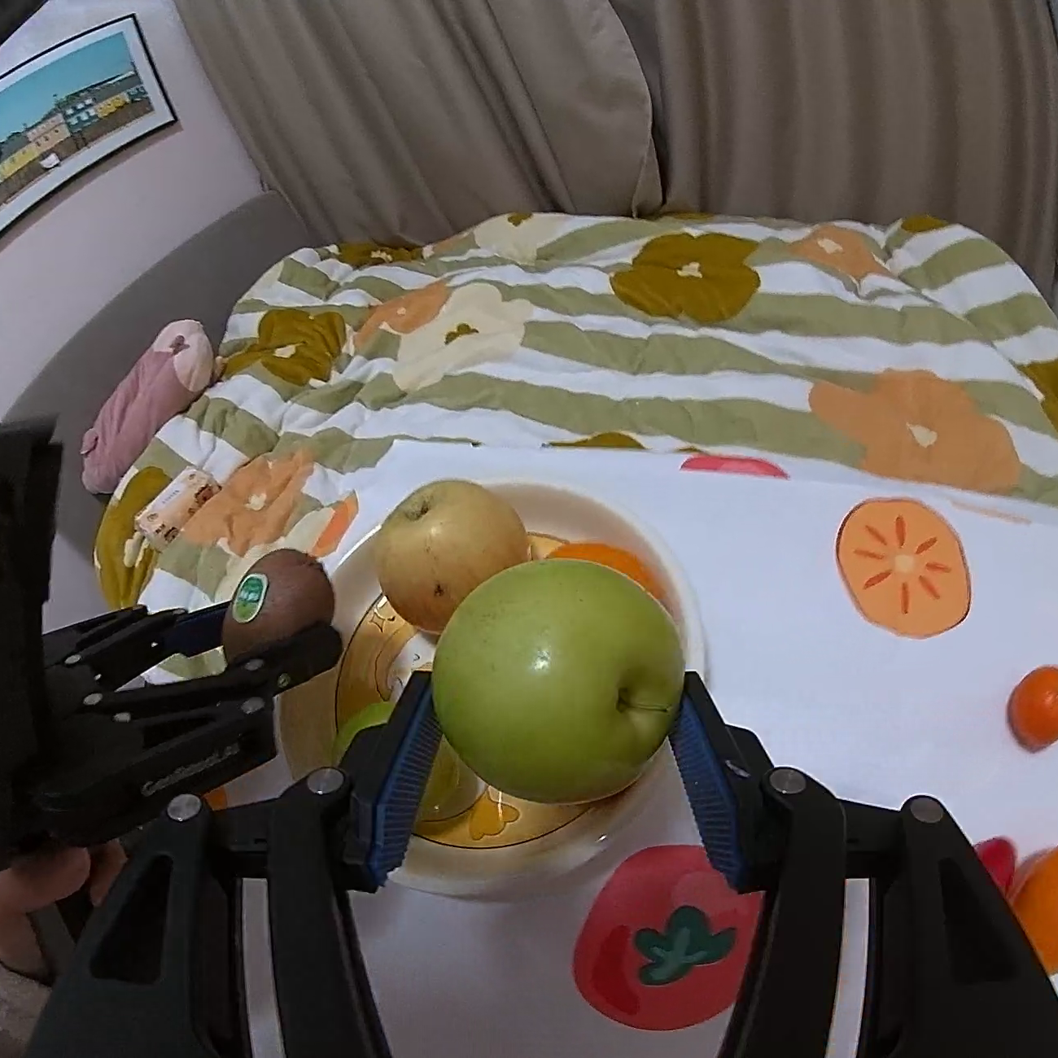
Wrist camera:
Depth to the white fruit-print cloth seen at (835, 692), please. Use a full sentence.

Measured from the camera, the white fruit-print cloth seen at (835, 692) is 18.5 cm away.

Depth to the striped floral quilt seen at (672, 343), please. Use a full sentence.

Measured from the camera, the striped floral quilt seen at (672, 343) is 63.8 cm away.

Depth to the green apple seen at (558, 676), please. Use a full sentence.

Measured from the camera, the green apple seen at (558, 676) is 8.6 cm away.

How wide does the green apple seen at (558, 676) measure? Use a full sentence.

The green apple seen at (558, 676) is roughly 5.2 cm across.

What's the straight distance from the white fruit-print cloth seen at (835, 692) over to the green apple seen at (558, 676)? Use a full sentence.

From the white fruit-print cloth seen at (835, 692) to the green apple seen at (558, 676) it is 16.2 cm.

